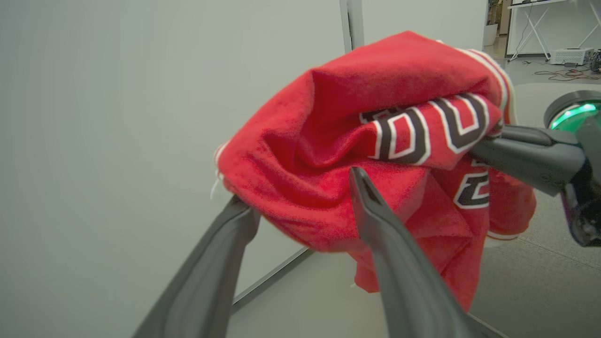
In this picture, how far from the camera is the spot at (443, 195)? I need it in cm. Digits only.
15.0
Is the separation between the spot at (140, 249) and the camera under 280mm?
no
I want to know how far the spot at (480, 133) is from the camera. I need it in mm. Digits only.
109
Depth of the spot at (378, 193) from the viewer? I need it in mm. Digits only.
87
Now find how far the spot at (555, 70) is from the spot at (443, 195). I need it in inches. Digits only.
148.5
